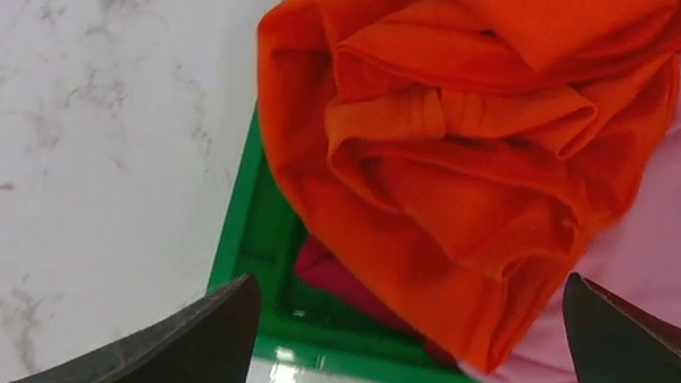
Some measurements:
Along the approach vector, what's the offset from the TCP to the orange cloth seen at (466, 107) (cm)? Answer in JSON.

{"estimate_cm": 10.9}

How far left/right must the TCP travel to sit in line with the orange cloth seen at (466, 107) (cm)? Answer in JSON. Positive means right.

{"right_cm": 2.5}

